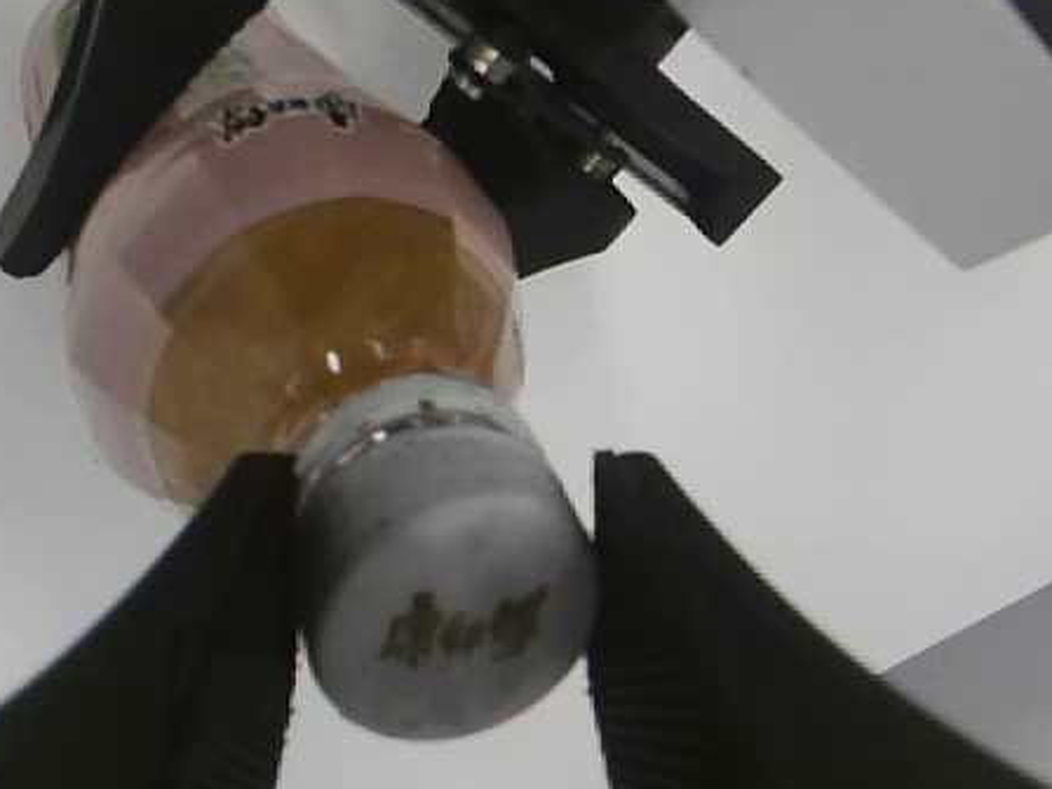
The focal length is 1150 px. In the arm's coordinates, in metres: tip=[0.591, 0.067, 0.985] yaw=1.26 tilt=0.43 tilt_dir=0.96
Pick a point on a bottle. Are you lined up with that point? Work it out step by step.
Bottle: pixel (292, 266)
Spot straight below the gripper: (450, 546)
Gap right in the image ≈ -0.005 m
Gap up in the image ≈ 0.018 m
Image right, in the arm's axes = (cos(yaw), sin(yaw)) = (cos(1.26), sin(1.26)) = (0.306, 0.952)
Image up, in the arm's axes = (-sin(yaw), cos(yaw)) = (-0.952, 0.306)
Move = gap right × image right + gap up × image up = -0.005 × (0.306, 0.952) + 0.018 × (-0.952, 0.306) = (-0.019, 0.001) m
Target = tip + move = (0.591, 0.067) + (-0.019, 0.001) = (0.572, 0.068) m
Length of the move = √((-0.019)² + 0.001²) = 0.019 m
Lined up (within 0.02 m)? 0.019 < 0.02, so yes
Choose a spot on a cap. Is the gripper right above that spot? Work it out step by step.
Cap: pixel (447, 576)
Spot straight below the gripper: (450, 546)
Gap right in the image ≈ -0.006 m
Gap up in the image ≈ 0.008 m, ignoring height (the point only appears below the landing spot because of the viewpoint)
Image right, in the arm's axes = (cos(yaw), sin(yaw)) = (cos(1.26), sin(1.26)) = (0.306, 0.952)
Image up, in the arm's axes = (-sin(yaw), cos(yaw)) = (-0.952, 0.306)
Move = gap right × image right + gap up × image up = -0.006 × (0.306, 0.952) + 0.008 × (-0.952, 0.306) = (-0.009, -0.003) m
Target = tip + move = (0.591, 0.067) + (-0.009, -0.003) = (0.582, 0.064) m
Length of the move = √((-0.009)² + (-0.003)²) = 0.009 m
Lined up (within 0.02 m)? 0.009 < 0.02, so yes
